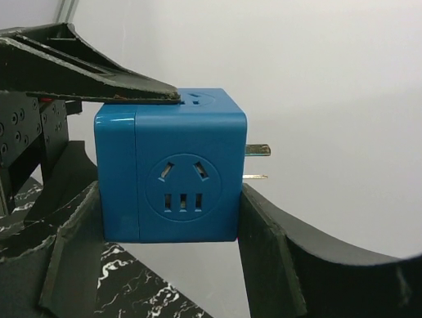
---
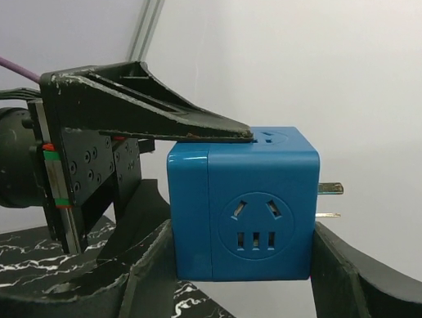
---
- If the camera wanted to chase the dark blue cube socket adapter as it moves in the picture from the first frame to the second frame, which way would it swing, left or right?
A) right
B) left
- A
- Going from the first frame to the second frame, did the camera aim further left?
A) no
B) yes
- B
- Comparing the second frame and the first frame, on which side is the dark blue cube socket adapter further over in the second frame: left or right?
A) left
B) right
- B
